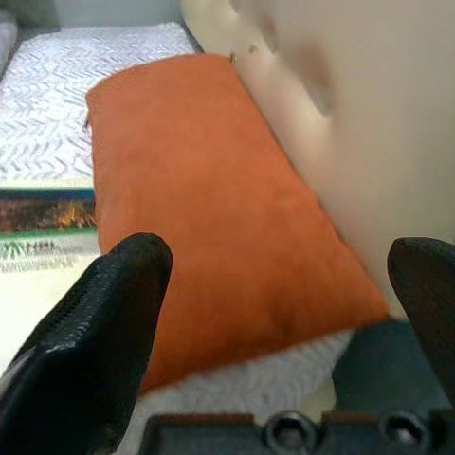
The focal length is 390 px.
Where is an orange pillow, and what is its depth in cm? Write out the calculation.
Location: (209, 198)
Opposite edges: (98, 242), (301, 180)
Span in the image = √((301 − 98)² + (242 − 180)²) = 212 px
Physical span ≈ 20.5 cm
Depth = focal length × physical span / span in the image = 390 × 20.5 / 212 = 37.7 cm
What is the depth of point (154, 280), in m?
0.091
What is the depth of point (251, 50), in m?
0.555
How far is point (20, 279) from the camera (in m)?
0.406
